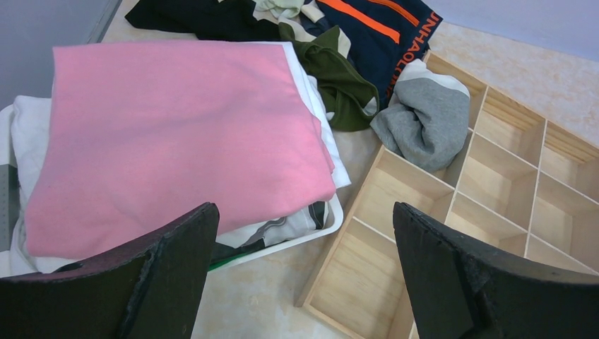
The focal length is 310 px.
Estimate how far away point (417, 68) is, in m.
0.463
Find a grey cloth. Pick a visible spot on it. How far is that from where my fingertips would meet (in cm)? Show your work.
Where the fingertips would meet: pixel (304, 209), depth ≈ 14.9 cm
Grey cloth: pixel (421, 126), depth ≈ 40.2 cm
Forward = object depth - fingertip depth = 40.2 - 14.9 = 25.3 cm
Right of the fingertips ≈ 15.4 cm
Down from the fingertips ≈ -7.6 cm
Straight-line distance = √(forward² + right² + down²) = √(25.3² + 15.4² + (-7.6)²) = 30.6 cm
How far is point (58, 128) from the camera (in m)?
0.243
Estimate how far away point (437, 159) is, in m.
0.401
